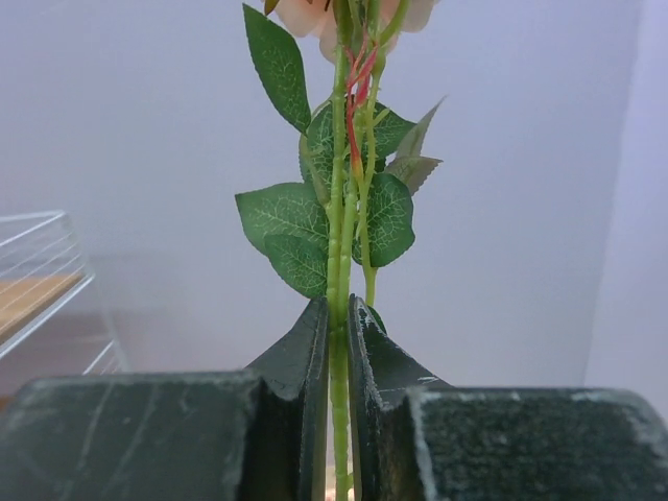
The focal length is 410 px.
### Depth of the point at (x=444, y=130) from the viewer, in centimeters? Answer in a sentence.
The distance between the lens and the point at (x=444, y=130) is 49.2 cm.

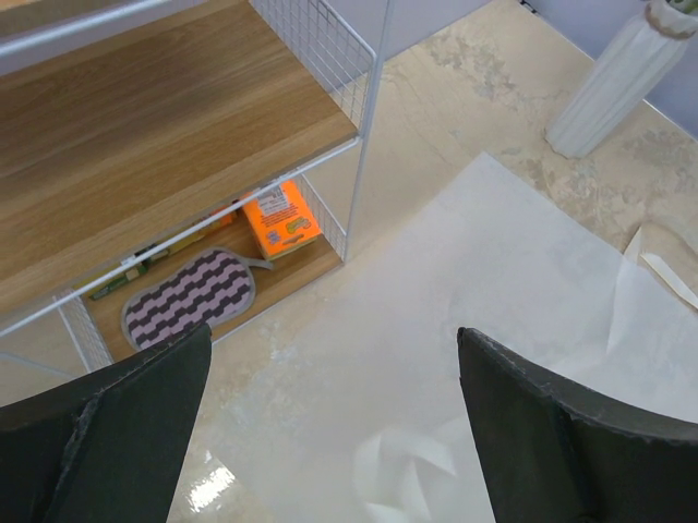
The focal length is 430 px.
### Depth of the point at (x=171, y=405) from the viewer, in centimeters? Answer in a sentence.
The distance between the lens and the point at (x=171, y=405) is 11.6 cm.

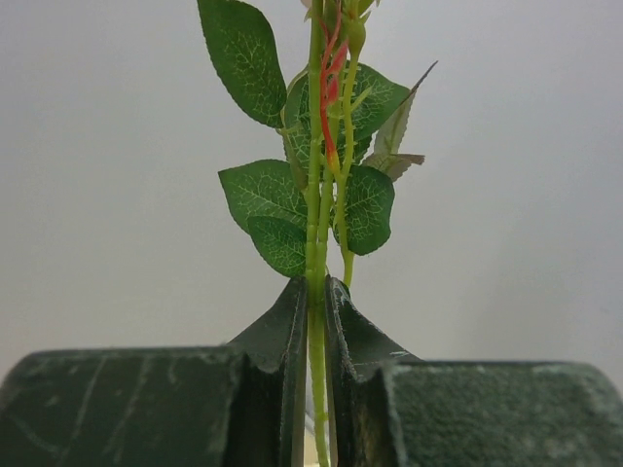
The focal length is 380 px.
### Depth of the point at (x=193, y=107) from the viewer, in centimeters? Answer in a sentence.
The distance between the lens and the point at (x=193, y=107) is 40.2 cm.

